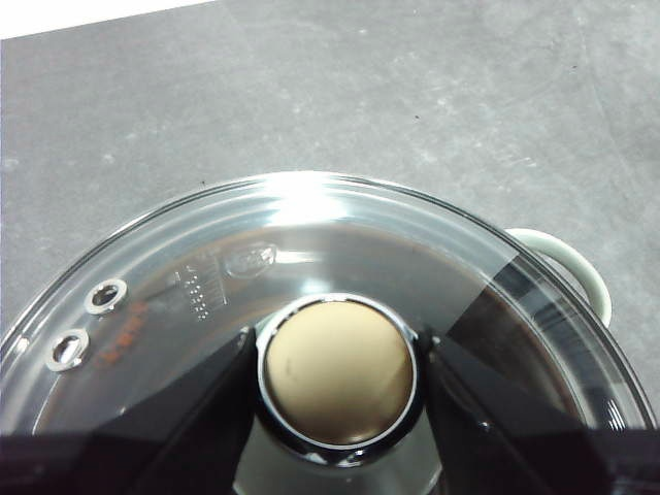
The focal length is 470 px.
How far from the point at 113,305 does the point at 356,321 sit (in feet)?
0.39

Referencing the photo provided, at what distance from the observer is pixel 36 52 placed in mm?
502

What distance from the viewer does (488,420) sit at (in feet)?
0.27

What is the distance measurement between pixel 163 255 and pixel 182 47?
404 mm

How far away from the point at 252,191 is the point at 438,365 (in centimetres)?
14.4

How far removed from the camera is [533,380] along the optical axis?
0.631 feet

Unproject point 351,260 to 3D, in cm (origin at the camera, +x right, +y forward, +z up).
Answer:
(0.6, 20.8, -0.5)

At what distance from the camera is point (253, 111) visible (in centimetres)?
46.8

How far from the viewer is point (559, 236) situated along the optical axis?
40.0cm

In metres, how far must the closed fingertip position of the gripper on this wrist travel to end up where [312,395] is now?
0.02

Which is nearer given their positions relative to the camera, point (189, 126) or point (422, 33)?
point (189, 126)

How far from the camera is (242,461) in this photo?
126 millimetres

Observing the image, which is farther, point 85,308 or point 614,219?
point 614,219

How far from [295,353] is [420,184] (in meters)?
0.33

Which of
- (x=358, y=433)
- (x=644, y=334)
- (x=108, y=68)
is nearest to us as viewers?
(x=358, y=433)

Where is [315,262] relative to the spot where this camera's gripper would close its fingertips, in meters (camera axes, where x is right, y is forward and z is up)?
(-0.010, 0.074, 0.021)

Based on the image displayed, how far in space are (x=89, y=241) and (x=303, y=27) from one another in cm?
36.4

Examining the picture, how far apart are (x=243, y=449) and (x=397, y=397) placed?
0.139 feet

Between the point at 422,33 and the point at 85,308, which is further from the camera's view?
the point at 422,33

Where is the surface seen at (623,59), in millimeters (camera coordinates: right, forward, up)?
(349, 574, 231)

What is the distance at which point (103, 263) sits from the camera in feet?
0.65

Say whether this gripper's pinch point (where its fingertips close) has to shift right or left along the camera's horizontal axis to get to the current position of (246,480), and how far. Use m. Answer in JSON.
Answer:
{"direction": "left", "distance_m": 0.024}

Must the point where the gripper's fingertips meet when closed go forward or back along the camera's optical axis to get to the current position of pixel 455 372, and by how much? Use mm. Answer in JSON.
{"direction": "back", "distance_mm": 33}

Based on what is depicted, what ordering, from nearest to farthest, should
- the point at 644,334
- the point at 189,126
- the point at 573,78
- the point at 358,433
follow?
the point at 358,433, the point at 644,334, the point at 189,126, the point at 573,78

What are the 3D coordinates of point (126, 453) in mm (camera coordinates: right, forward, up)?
(-28, 62, -27)

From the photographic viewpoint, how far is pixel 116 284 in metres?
0.20

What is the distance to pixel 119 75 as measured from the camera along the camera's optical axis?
48.7 cm
